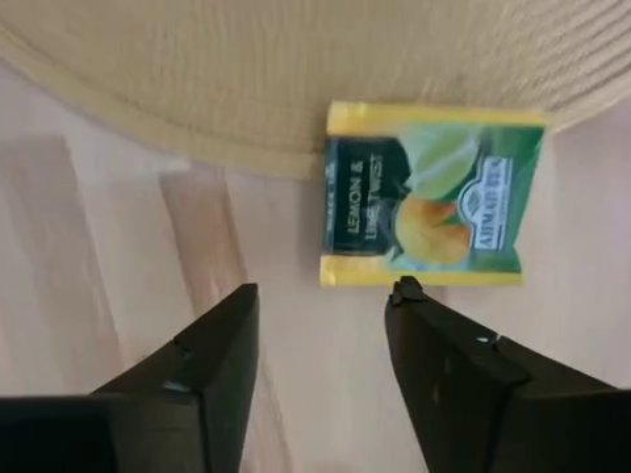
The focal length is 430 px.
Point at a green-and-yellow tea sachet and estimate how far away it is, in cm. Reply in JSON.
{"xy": [430, 166], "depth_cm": 15.0}
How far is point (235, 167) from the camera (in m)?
0.15
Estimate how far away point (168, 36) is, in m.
0.15
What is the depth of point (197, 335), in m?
0.08
